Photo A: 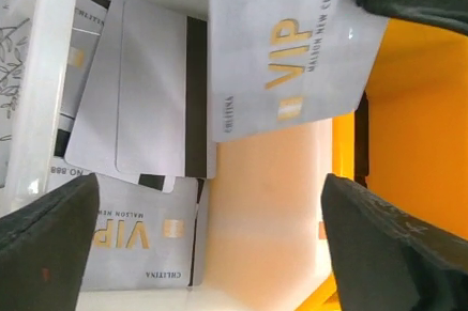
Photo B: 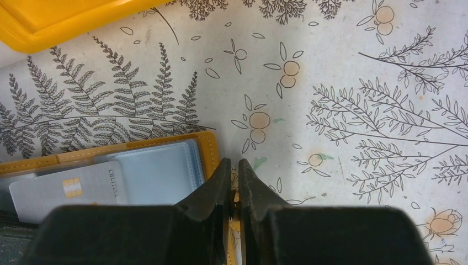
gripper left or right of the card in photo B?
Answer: right
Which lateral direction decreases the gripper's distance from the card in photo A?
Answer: left
